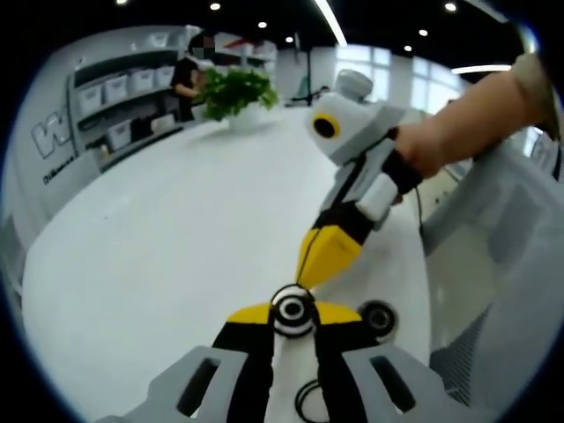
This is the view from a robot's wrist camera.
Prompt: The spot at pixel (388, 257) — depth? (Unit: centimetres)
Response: Approximately 20.0cm.

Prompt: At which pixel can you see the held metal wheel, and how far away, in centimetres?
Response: (293, 312), 13.8cm

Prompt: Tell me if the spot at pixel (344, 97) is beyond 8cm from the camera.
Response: Yep.

